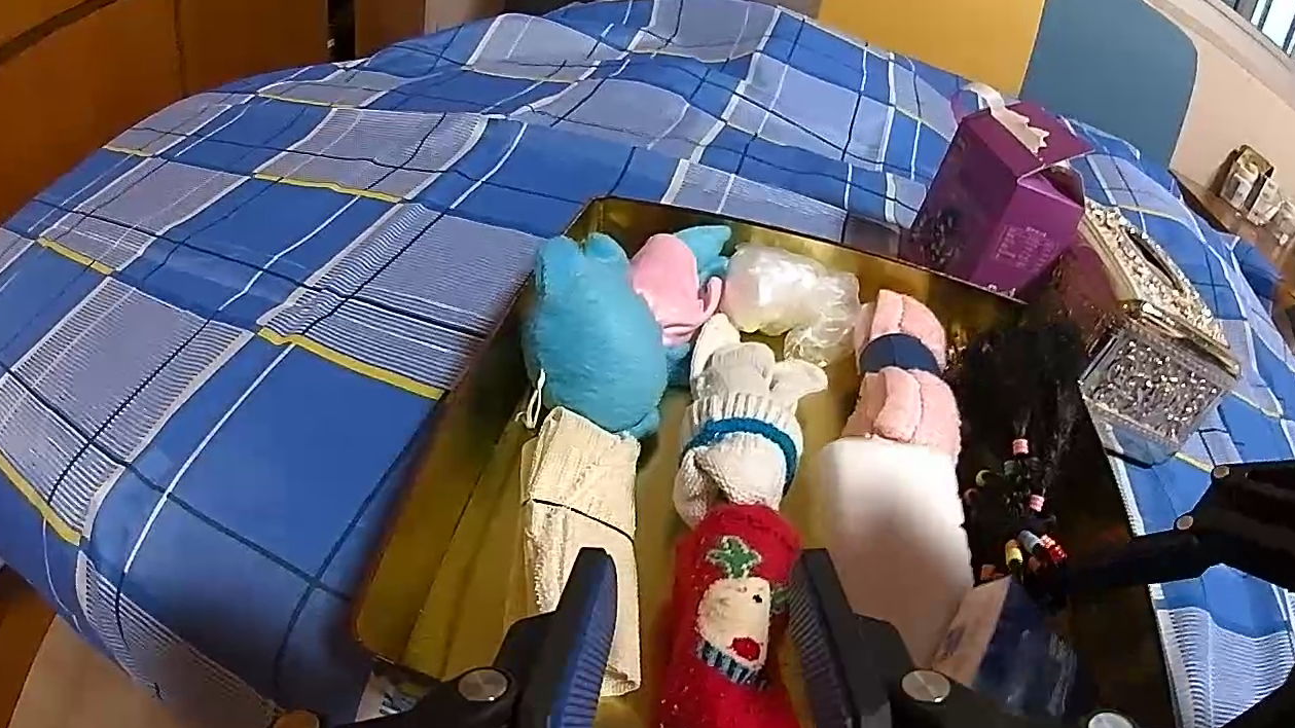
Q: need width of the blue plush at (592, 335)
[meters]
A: 0.056 meters
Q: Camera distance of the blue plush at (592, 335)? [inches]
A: 9.4 inches
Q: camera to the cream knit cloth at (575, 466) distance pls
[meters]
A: 0.231 meters
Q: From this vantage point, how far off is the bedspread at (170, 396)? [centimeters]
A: 24.0 centimeters
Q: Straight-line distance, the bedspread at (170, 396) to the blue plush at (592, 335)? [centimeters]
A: 23.1 centimeters
